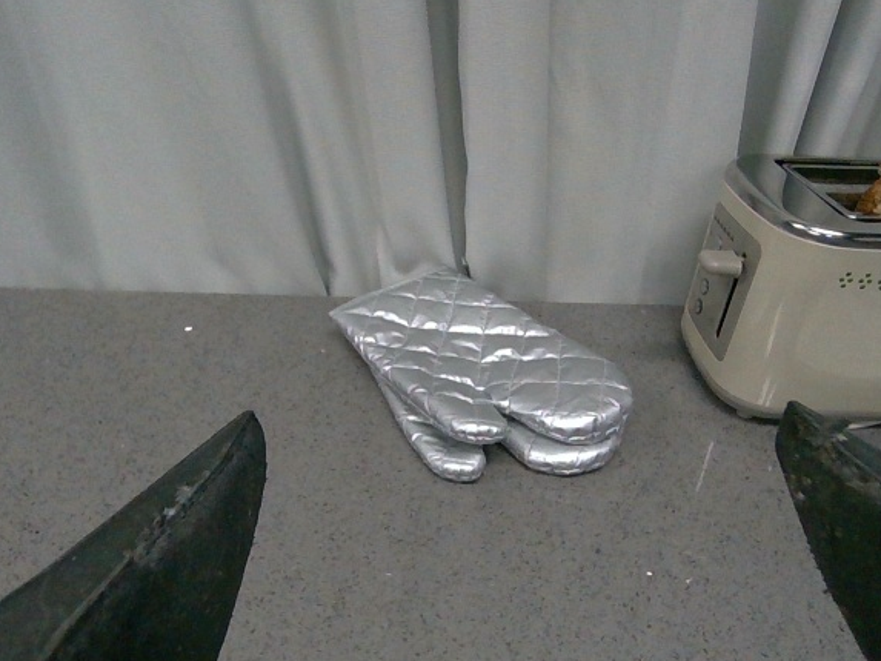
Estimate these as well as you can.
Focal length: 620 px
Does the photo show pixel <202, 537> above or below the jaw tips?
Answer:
Pixel <202, 537> appears below the jaw tips in the photo.
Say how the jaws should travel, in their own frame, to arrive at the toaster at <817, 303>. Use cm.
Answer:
Go 25.2cm right, 14.8cm down and 30.7cm forward.
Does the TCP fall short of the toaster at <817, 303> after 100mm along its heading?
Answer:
yes
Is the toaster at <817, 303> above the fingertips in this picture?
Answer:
Yes.
